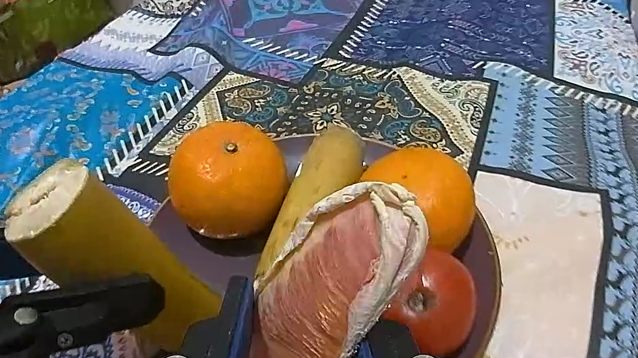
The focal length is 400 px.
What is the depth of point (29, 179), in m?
0.288
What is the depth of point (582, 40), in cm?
31.0
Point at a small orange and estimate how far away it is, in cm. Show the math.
Pixel: (227, 176)
Edges: (168, 180), (288, 180)
Size in the image = 288 − 168 = 120 px
Real size ≈ 6.5 cm
Distance from the camera = focal length × real size ÷ size in the image = 400 × 6.5 ÷ 120 = 21.7 cm
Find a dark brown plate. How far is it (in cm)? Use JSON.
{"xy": [216, 261], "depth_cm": 22.3}
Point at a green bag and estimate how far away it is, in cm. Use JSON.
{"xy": [64, 9], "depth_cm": 120.1}
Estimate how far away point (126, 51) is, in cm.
41.4
